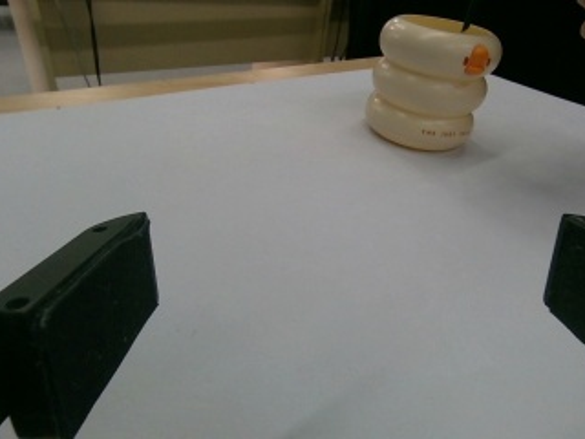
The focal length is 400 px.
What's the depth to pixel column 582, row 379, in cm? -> 17.5 centimetres
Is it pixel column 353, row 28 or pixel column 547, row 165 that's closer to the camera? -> pixel column 547, row 165
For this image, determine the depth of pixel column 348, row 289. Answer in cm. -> 20.8 centimetres
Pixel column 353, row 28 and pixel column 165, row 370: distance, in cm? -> 154.2 centimetres
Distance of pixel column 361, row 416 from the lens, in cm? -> 15.4 centimetres
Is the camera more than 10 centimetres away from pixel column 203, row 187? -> yes
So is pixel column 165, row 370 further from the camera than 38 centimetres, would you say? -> no
